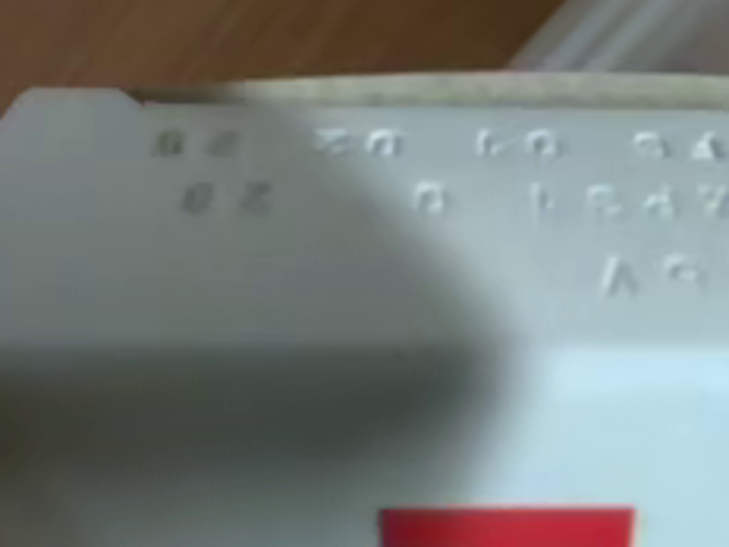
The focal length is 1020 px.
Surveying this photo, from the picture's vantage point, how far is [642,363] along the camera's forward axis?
0.044 meters

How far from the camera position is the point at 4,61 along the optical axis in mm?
325

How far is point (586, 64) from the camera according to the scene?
0.884 ft

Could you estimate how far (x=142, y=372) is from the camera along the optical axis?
0.153ft

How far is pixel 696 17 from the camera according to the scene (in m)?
0.258

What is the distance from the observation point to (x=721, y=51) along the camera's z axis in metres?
0.257
